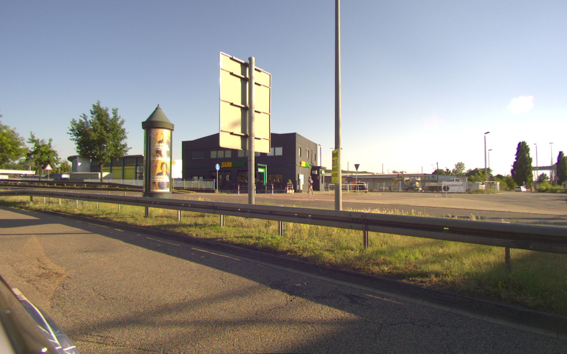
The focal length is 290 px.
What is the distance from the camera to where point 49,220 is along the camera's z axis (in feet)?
36.2

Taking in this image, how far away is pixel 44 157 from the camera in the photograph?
39.0 meters

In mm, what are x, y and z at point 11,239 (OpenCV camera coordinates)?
(-6872, 1596, 7580)

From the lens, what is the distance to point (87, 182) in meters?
40.4

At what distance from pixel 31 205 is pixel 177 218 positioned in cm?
1185

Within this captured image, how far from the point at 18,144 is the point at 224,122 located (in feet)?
86.5

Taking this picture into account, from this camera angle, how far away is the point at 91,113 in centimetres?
3445

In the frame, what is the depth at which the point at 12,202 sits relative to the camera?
17.6m

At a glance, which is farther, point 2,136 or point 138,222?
point 2,136

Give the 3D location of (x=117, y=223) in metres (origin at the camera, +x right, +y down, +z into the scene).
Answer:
(-5.12, 1.46, 9.34)

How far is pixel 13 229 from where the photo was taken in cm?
919

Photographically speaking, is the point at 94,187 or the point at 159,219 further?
the point at 94,187

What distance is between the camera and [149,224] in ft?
28.4

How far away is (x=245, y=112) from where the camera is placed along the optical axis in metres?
10.4

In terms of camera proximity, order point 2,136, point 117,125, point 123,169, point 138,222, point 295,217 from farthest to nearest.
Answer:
1. point 123,169
2. point 117,125
3. point 2,136
4. point 138,222
5. point 295,217

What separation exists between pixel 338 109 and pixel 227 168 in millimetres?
33394

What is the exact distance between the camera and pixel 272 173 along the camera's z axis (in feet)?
124

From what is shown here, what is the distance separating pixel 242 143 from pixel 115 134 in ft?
104

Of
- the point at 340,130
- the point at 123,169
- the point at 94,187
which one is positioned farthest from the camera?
the point at 123,169

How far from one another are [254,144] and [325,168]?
3629 cm

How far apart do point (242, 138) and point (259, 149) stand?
88 cm

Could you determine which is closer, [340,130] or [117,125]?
[340,130]

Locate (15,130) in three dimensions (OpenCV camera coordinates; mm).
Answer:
(-25488, -4280, 28465)
